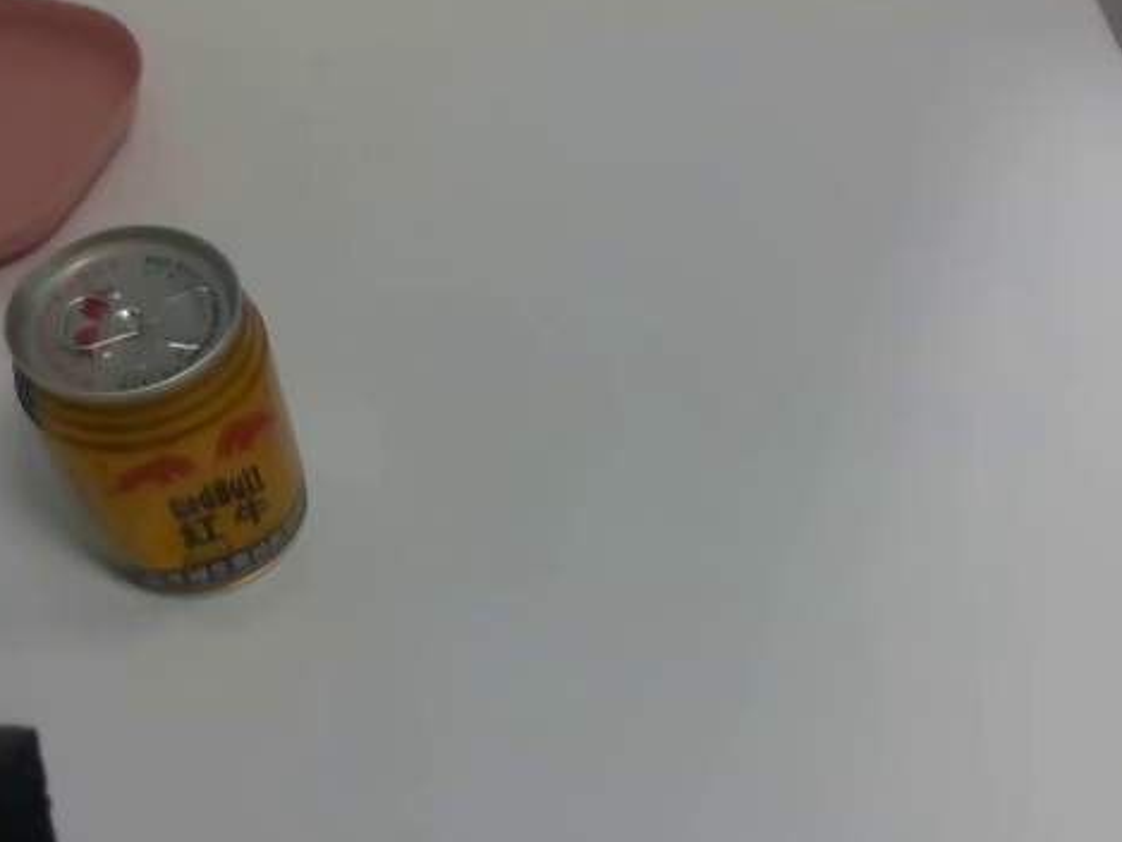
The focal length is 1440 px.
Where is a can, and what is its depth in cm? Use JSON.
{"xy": [163, 407], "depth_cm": 36.8}
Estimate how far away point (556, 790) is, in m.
0.392
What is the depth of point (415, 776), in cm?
39.4
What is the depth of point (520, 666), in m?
0.415
